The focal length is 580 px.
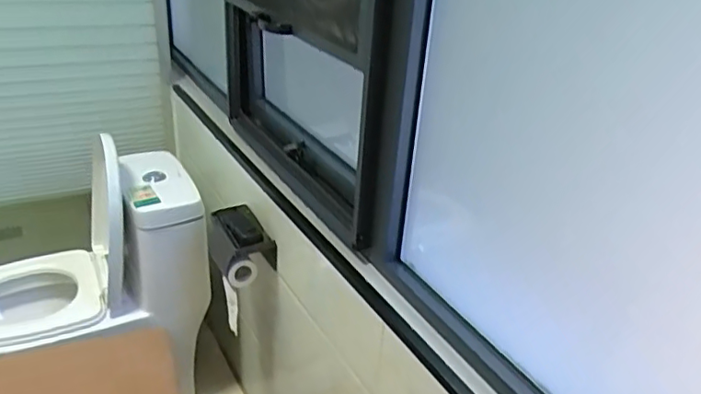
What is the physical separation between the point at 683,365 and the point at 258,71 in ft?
3.497

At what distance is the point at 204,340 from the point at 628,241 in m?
1.237

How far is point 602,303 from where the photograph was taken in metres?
0.948

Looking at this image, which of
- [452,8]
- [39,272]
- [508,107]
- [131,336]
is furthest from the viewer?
[39,272]

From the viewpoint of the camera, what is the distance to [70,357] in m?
1.284

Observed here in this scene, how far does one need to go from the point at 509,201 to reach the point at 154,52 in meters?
1.280

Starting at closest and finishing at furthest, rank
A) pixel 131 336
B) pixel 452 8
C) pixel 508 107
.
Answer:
1. pixel 452 8
2. pixel 508 107
3. pixel 131 336

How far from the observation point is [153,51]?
5.796 feet

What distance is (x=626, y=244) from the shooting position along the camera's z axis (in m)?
0.937

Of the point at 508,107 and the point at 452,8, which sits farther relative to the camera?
the point at 508,107

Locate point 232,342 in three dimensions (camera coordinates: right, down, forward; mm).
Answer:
(-353, 436, 1725)

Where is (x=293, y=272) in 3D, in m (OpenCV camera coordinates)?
(-0.154, 0.203, 1.546)

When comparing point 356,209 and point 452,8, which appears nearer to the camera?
point 452,8

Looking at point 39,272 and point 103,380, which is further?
point 39,272

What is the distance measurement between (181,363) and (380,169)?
1071 millimetres

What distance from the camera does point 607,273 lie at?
0.942 meters

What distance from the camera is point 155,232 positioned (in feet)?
4.595

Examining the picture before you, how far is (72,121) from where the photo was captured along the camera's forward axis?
5.998ft

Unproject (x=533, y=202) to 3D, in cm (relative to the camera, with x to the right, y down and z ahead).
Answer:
(30.0, 1.0, 94.7)

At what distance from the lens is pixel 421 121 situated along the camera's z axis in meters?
0.863

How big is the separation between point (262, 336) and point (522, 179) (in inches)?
40.21

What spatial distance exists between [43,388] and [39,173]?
2.824ft

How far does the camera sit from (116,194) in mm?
1414
